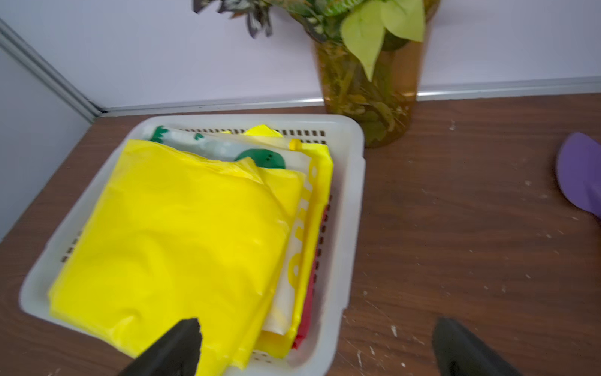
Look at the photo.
(1) Need depth of pixel (156,176) from the camera. No need to be exact. Reply in plain English.
Solution: 30 cm or so.
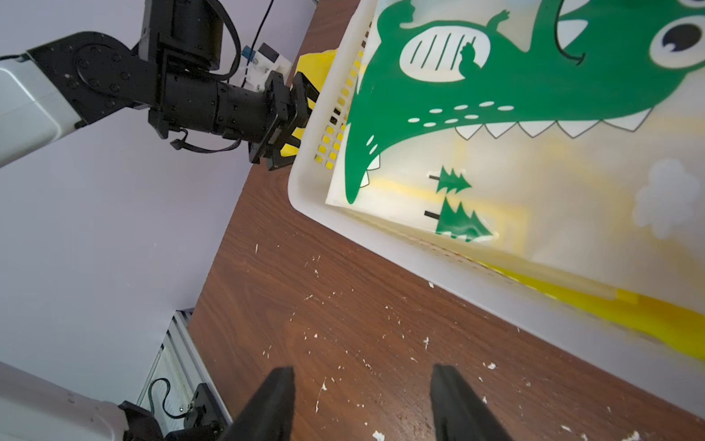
(2) Need depth of pixel (544,214) from the camera. No need to be exact. Reply in plain English.
Solution: 16 cm or so.
